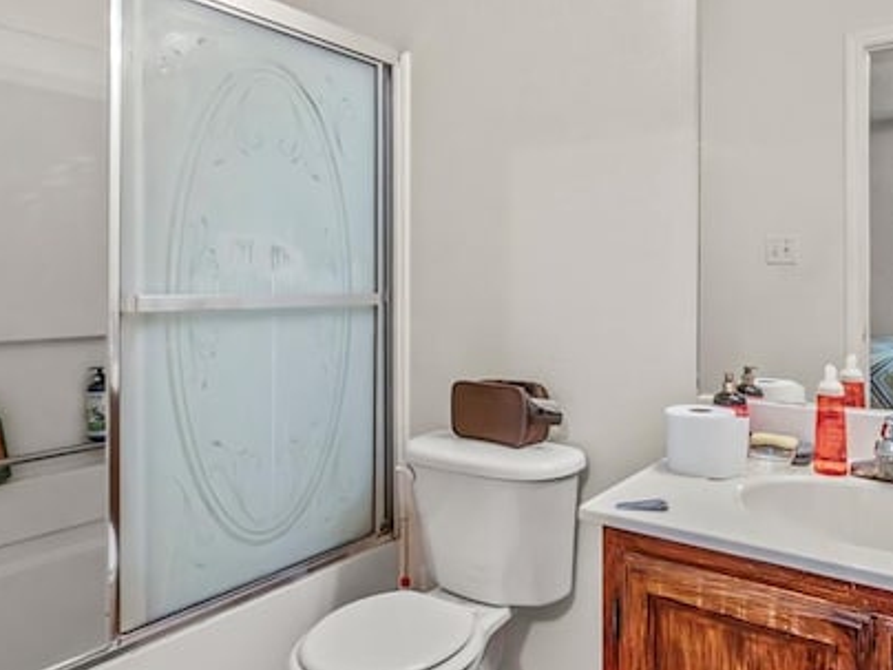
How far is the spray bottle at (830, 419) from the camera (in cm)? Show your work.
Edge pixels: (829, 363), (829, 475)
Actual span ≈ 21.2 cm
Apparent span = 475 - 363 = 112 px
Focal length ≈ 720 px
Depth = focal length × actual span / apparent span = 720 × 21.2 / 112 = 136.3 cm
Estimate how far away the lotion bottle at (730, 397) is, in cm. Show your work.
Edge pixels: (713, 397), (748, 415)
Actual span ≈ 8.4 cm
Apparent span = √((748 - 713)² + (415 - 397)²) = 39 px
Depth = focal length × actual span / apparent span = 720 × 8.4 / 39 = 155.1 cm
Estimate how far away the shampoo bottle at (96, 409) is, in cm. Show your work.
Edge pixels: (95, 366), (95, 442)
Actual span ≈ 23.2 cm
Apparent span = 442 - 366 = 76 px
Depth = focal length × actual span / apparent span = 720 × 23.2 / 76 = 219.8 cm
